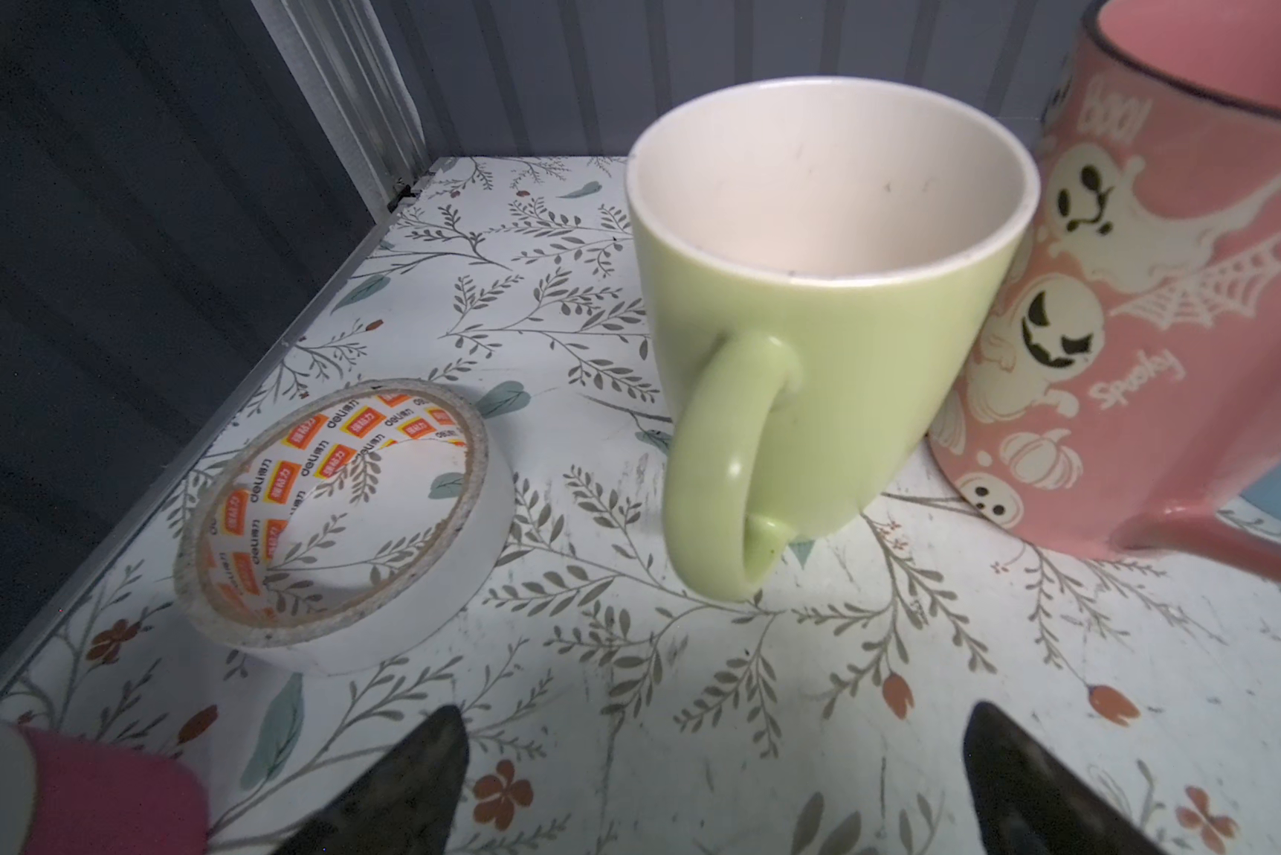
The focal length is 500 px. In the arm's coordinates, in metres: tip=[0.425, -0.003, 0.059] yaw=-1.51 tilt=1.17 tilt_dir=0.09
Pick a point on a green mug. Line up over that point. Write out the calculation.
Green mug: pixel (818, 309)
Where the gripper would land: (720, 782)
Error right in the picture ≈ 0.021 m
Error up in the picture ≈ 0.044 m
Picture right, in the arm's axes = (cos(yaw), sin(yaw)) = (cos(-1.51), sin(-1.51)) = (0.061, -0.998)
Picture up, in the arm's axes = (-sin(yaw), cos(yaw)) = (0.998, 0.061)
Move = error right * picture right + error up * picture up = 0.021 * (0.061, -0.998) + 0.044 * (0.998, 0.061) = (0.045, -0.018) m
Target = tip + move = (0.425, -0.003) + (0.045, -0.018) = (0.470, -0.021) m
Distance to move = sqrt(0.045^2 + (-0.018)^2) = 0.048 m
Lined up to begin with (within 0.02 m)? 0.048 >= 0.02, so no
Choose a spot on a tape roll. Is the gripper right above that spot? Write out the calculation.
Tape roll: pixel (340, 525)
Where the gripper would land: (720, 782)
Error right in the picture ≈ -0.134 m
Error up in the picture ≈ 0.074 m
Picture right, in the arm's axes = (cos(yaw), sin(yaw)) = (cos(-1.51), sin(-1.51)) = (0.061, -0.998)
Picture up, in the arm's axes = (-sin(yaw), cos(yaw)) = (0.998, 0.061)
Move = error right * picture right + error up * picture up = -0.134 * (0.061, -0.998) + 0.074 * (0.998, 0.061) = (0.066, 0.138) m
Target = tip + move = (0.425, -0.003) + (0.066, 0.138) = (0.491, 0.135) m
Distance to move = sqrt(0.066^2 + 0.138^2) = 0.153 m
Lined up (within 0.02 m)? 0.153 >= 0.02, so no
